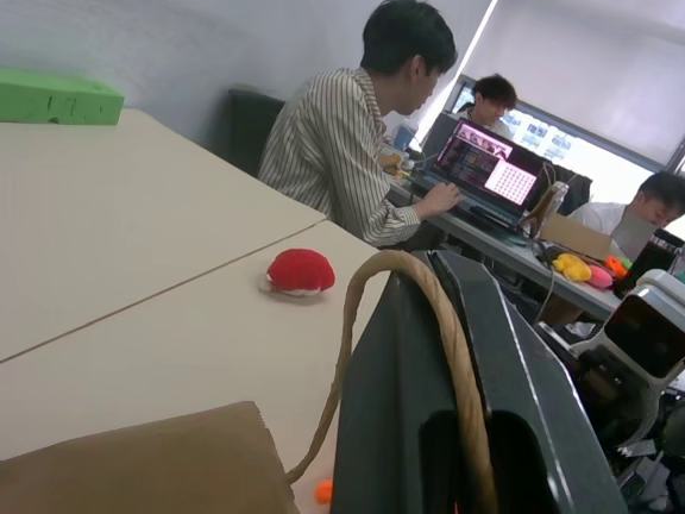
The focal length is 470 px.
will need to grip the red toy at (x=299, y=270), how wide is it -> 5.1cm.
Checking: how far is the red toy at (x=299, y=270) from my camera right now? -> 49.4cm.
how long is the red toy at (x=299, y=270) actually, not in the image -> 7.4cm.
